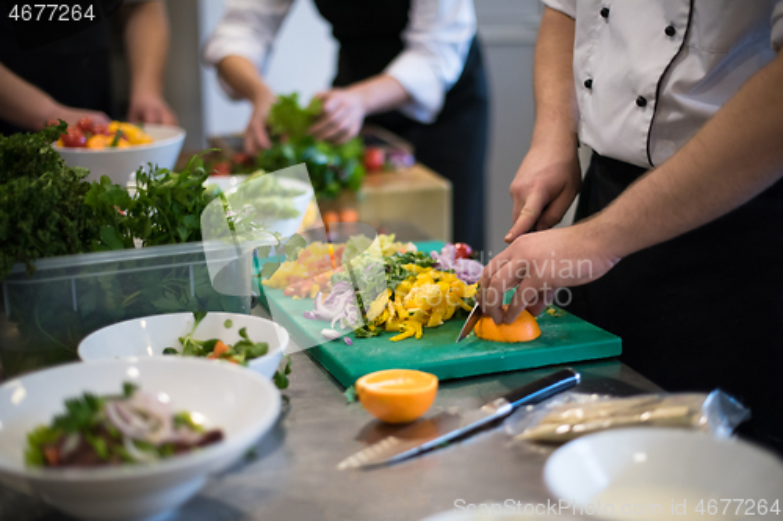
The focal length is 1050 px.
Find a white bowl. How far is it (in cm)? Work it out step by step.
Pixel: (182, 326)
Edge pixels: (79, 344), (288, 337)
Span in pixels = √((288 − 79)² + (344 − 337)²) = 209 px
Physical span ≈ 19.4 cm
Depth = focal length × physical span / span in pixels = 1050 × 19.4 / 209 = 97.5 cm
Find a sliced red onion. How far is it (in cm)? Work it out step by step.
Pixel: (141, 418)
Edge pixels: (104, 407), (173, 427)
Span in pixels = √((173 − 104)² + (427 − 407)²) = 72 px
Physical span ≈ 5.1 cm
Depth = focal length × physical span / span in pixels = 1050 × 5.1 / 72 = 74.4 cm
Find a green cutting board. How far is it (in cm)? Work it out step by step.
Pixel: (442, 343)
Edge pixels: (273, 315), (620, 349)
Span in pixels = √((620 − 273)² + (349 − 315)²) = 349 px
Physical span ≈ 34.9 cm
Depth = focal length × physical span / span in pixels = 1050 × 34.9 / 349 = 105.0 cm
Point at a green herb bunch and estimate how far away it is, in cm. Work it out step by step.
Pixel: (310, 150)
Edge pixels: (270, 116), (360, 186)
Span in pixels = √((360 − 270)² + (186 − 116)²) = 114 px
Physical span ≈ 21.3 cm
Depth = focal length × physical span / span in pixels = 1050 × 21.3 / 114 = 196.2 cm
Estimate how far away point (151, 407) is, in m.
0.754
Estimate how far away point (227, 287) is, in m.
1.030
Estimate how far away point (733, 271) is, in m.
1.130
